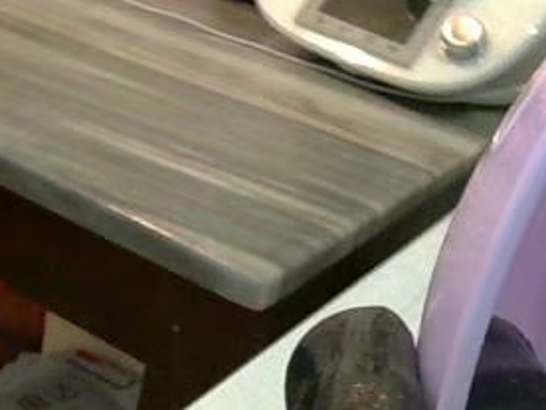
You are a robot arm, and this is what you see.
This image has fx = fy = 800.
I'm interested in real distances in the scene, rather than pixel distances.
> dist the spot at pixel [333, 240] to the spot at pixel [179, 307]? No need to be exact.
approximately 8 cm
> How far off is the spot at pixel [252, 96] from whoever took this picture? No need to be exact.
approximately 62 cm
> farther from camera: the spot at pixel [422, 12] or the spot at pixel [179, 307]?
the spot at pixel [422, 12]
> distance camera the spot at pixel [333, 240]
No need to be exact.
approximately 40 cm
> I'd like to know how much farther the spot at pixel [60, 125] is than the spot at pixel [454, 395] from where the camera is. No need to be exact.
approximately 38 cm
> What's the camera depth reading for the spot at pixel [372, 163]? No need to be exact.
approximately 53 cm
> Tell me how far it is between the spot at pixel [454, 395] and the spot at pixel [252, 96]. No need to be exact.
approximately 56 cm
